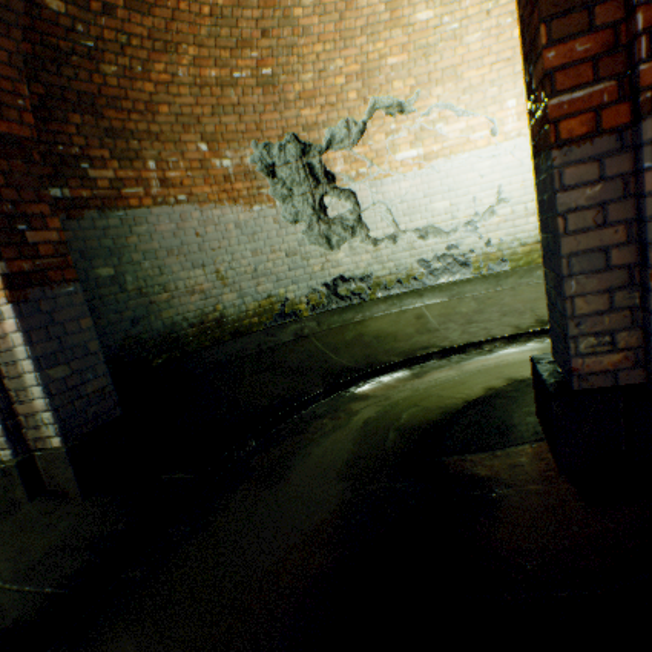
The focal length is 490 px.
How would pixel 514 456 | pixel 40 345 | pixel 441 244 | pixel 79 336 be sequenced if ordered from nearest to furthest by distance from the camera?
pixel 514 456 < pixel 40 345 < pixel 79 336 < pixel 441 244

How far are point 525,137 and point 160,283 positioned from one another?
5020mm

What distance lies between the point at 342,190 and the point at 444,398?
362cm

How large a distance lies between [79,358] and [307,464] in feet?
6.16

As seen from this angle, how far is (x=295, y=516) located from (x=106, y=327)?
9.80 feet

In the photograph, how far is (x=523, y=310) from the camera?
21.4ft

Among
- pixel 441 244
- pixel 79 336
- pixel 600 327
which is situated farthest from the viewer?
pixel 441 244

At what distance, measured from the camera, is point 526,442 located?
2818 millimetres

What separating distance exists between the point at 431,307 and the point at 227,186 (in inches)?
125

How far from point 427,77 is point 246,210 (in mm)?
2885

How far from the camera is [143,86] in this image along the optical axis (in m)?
5.34

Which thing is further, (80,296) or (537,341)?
(537,341)

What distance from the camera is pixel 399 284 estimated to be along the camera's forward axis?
7.25 metres

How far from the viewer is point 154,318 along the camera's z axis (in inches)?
210

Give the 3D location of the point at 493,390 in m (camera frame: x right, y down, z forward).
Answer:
(1.35, 0.54, 4.00)

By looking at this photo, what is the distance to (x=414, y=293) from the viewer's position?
7.16 m

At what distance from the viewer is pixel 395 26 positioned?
21.1ft

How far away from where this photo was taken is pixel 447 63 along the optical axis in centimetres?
669

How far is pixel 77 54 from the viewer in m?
4.67

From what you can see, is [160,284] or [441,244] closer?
[160,284]

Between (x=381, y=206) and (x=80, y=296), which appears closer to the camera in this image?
(x=80, y=296)

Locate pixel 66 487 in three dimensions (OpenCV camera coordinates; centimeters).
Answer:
(-180, 112, 323)

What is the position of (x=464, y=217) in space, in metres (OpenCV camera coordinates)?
(1.91, -1.46, 7.11)
